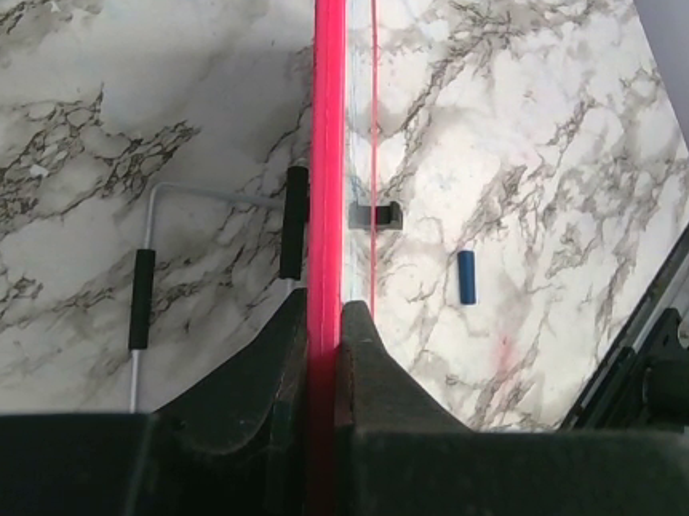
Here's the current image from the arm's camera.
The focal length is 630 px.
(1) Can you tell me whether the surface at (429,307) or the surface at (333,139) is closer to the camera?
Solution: It looks like the surface at (333,139) is nearer.
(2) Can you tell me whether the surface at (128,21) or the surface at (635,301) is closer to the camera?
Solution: It looks like the surface at (128,21) is nearer.
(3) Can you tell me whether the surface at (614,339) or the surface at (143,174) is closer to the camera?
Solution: It looks like the surface at (143,174) is nearer.
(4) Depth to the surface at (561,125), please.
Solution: That's 58.9 cm.
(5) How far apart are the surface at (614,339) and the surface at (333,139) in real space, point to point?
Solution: That's roughly 58.7 cm.
